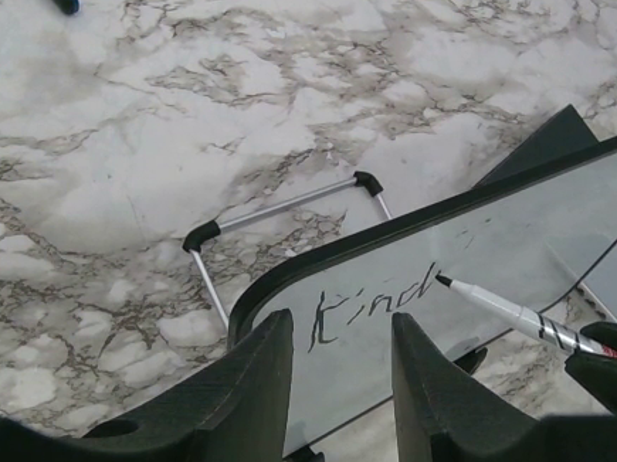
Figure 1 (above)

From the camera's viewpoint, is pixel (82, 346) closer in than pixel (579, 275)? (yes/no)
Yes
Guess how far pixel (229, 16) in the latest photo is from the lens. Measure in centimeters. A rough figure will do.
43
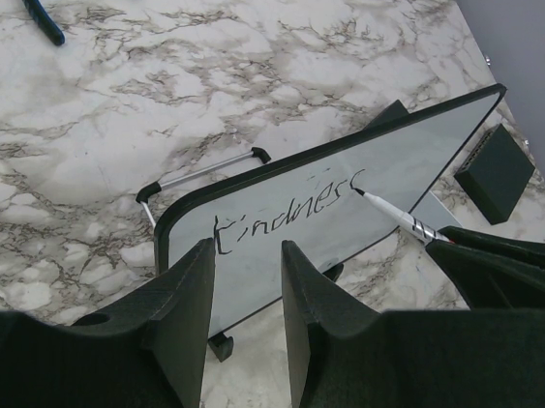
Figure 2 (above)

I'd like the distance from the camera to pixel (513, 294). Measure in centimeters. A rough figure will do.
22
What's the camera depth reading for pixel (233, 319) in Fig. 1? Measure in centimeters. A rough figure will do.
16
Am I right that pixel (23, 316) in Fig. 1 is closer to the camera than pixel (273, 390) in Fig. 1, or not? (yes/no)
No
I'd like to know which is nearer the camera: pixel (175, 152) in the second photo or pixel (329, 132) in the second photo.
pixel (175, 152) in the second photo
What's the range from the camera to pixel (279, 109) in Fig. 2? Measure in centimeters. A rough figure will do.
47
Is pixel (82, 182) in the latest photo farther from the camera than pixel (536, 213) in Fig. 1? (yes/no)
Yes
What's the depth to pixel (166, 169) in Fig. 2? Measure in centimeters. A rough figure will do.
38
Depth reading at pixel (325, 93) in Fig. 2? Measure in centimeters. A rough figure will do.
51
